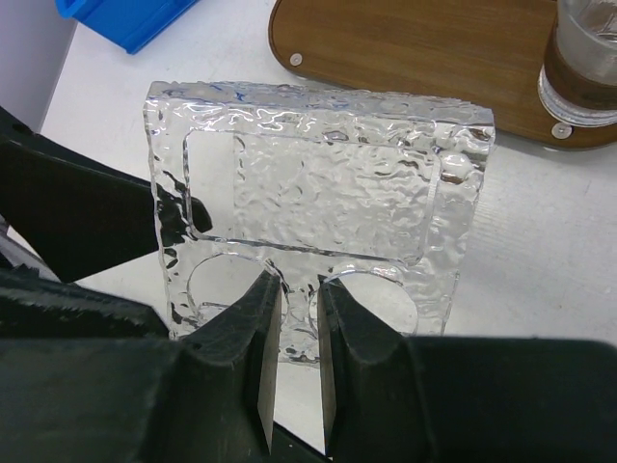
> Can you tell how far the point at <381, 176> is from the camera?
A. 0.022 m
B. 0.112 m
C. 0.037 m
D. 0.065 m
B
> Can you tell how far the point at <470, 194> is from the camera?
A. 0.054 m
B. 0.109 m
B
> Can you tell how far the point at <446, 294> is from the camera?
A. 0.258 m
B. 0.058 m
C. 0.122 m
C
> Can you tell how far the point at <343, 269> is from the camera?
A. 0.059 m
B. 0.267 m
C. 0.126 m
C
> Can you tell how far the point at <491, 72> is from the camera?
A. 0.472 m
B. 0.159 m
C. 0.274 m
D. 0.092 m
C
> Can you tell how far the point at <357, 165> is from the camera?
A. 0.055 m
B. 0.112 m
B
